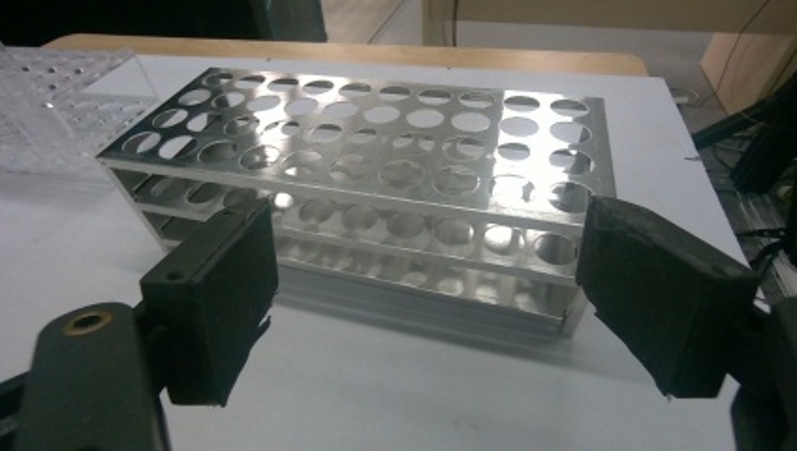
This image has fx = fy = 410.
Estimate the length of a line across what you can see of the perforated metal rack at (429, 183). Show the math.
True span ≈ 11.2 cm
Edge pixels: (335, 273), (375, 81)
Apparent span = √((375 − 335)² + (273 − 81)²) = 196 px
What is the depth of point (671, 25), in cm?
128.3
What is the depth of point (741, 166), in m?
1.23
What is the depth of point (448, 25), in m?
1.49
